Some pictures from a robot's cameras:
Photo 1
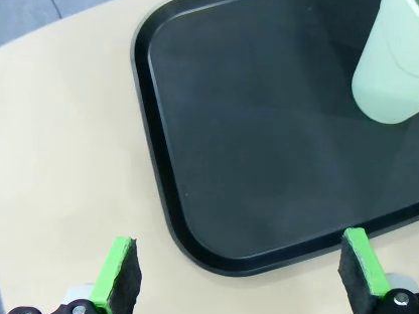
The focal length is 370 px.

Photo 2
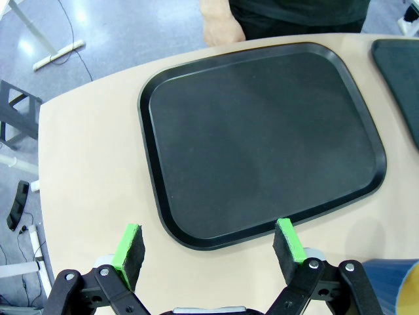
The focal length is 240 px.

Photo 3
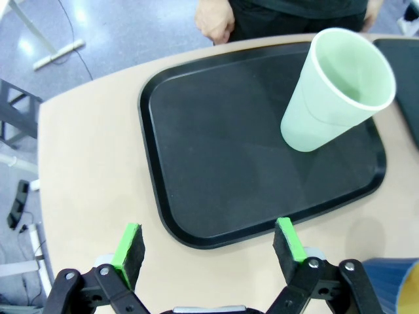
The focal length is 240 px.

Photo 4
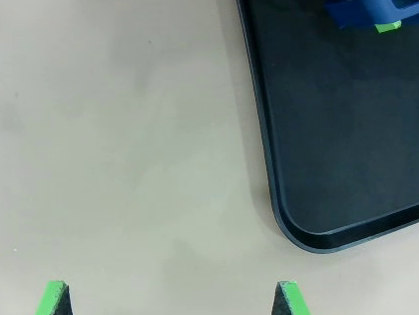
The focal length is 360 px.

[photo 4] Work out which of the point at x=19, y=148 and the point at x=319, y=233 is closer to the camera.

Between the point at x=19, y=148 and the point at x=319, y=233, the one that comes first in depth is the point at x=19, y=148.

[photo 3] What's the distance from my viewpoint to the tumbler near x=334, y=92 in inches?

The tumbler near x=334, y=92 appears at a camera distance of 6.2 in.

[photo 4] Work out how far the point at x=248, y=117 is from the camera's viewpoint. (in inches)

The point at x=248, y=117 appears at a camera distance of 11.9 in.

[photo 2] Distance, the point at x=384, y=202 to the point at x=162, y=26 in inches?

Measured point to point, the point at x=384, y=202 and the point at x=162, y=26 are 64.4 in apart.

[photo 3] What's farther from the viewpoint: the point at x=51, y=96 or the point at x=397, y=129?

Of the point at x=51, y=96 and the point at x=397, y=129, the one farther from the camera is the point at x=51, y=96.

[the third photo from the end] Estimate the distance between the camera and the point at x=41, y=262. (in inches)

The z-distance from the camera to the point at x=41, y=262 is 41.6 in.

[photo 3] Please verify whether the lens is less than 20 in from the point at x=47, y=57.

nope

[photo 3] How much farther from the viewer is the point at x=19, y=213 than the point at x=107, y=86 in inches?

Depth-wise, the point at x=19, y=213 exceeds the point at x=107, y=86 by 30.7 in.

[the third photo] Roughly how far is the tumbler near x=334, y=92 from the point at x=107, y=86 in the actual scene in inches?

Between the tumbler near x=334, y=92 and the point at x=107, y=86, the distance is 13.1 in.

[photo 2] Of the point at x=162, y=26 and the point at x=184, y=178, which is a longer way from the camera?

Out of the point at x=162, y=26 and the point at x=184, y=178, the one further from the camera is the point at x=162, y=26.

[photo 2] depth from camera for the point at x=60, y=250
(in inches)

The distance from the camera to the point at x=60, y=250 is 11.5 in.

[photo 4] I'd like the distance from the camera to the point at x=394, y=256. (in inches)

Looking through the camera, the point at x=394, y=256 is about 13.9 in away.

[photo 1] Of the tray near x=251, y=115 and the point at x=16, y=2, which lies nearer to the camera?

Of the tray near x=251, y=115 and the point at x=16, y=2, the camera is closer to the tray near x=251, y=115.

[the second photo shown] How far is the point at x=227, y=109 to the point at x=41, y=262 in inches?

In the real scene, the point at x=227, y=109 and the point at x=41, y=262 are separated by 55.8 in, point to point.

